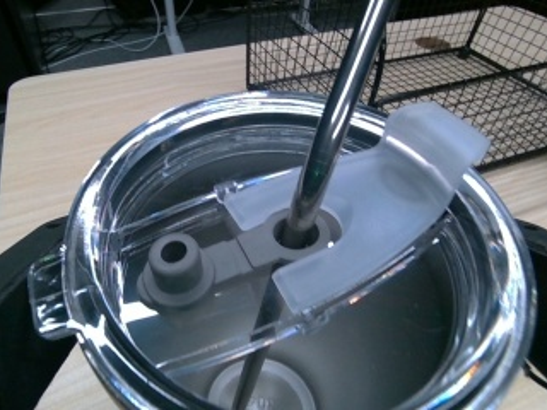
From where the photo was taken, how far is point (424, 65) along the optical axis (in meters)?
0.487

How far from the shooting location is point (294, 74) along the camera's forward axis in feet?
1.486

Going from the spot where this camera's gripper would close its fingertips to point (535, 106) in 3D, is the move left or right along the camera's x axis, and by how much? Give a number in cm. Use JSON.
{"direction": "right", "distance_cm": 28.8}

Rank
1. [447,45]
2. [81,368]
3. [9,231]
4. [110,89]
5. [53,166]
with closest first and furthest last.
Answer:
[81,368] < [9,231] < [53,166] < [110,89] < [447,45]

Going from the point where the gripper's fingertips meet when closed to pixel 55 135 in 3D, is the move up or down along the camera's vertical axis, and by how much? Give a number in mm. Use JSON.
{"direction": "up", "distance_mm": 76}

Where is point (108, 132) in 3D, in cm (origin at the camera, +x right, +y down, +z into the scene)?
(-16.4, -7.2, 35.8)

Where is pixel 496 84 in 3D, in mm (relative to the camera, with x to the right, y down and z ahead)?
(270, -147, 465)

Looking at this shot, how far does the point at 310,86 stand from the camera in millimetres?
431

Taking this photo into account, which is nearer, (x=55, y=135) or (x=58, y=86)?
(x=55, y=135)

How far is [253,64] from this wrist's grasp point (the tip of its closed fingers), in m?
0.395

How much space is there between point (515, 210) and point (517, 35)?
0.413m

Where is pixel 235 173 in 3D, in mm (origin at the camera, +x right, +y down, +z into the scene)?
(-12, -10, 115)

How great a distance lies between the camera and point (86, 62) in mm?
1749

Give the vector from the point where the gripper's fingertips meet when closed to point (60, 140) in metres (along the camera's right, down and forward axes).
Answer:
(-0.208, -0.069, 0.231)

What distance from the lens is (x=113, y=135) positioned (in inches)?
13.93

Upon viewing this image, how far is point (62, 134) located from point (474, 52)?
0.524m

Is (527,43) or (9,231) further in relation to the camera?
(527,43)

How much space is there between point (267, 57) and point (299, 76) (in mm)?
69

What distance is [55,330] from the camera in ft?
0.203

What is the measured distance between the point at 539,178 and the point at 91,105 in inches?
17.56

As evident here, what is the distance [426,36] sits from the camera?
555mm

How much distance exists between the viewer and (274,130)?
117mm

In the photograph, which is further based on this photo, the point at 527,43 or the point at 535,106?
the point at 527,43

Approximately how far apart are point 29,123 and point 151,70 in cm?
15.3

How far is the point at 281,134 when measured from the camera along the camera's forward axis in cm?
11.8

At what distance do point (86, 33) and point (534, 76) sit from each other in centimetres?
216.3

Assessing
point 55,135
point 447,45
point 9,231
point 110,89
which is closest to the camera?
point 9,231
